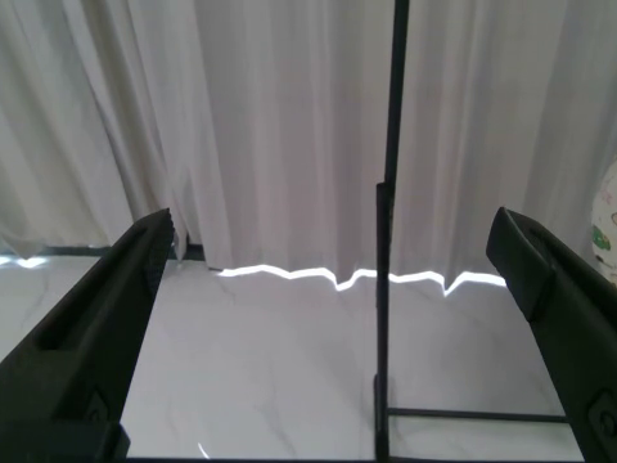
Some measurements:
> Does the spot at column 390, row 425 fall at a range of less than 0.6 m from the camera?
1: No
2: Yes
1: No
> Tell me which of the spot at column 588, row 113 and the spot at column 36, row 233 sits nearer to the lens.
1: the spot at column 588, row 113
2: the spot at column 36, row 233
1: the spot at column 588, row 113
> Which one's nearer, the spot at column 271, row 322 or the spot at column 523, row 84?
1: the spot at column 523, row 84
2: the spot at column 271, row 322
1: the spot at column 523, row 84
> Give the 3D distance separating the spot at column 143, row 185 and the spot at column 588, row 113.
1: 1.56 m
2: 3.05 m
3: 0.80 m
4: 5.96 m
1: 1.56 m
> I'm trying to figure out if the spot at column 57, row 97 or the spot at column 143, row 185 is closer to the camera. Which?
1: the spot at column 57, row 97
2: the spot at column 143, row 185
1: the spot at column 57, row 97
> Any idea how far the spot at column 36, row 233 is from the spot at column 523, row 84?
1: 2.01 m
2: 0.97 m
1: 2.01 m
